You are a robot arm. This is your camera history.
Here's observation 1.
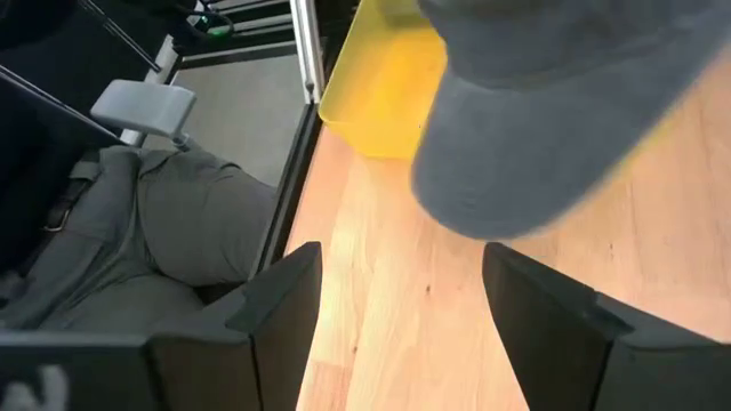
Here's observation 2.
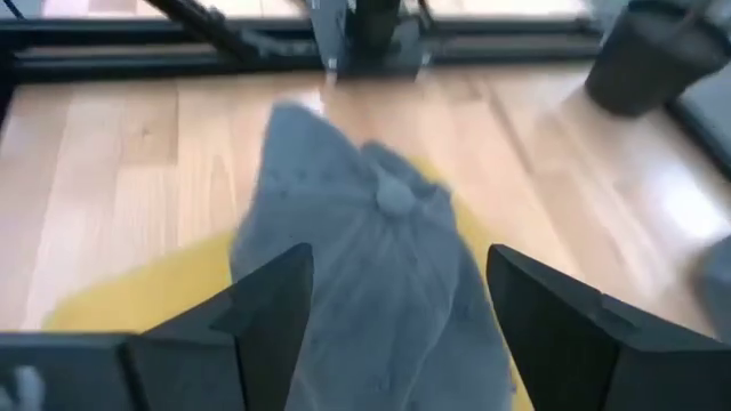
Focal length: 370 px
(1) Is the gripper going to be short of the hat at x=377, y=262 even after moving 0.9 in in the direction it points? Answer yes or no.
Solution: yes
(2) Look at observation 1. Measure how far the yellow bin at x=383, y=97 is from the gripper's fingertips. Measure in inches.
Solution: 12.5 in in a straight line.
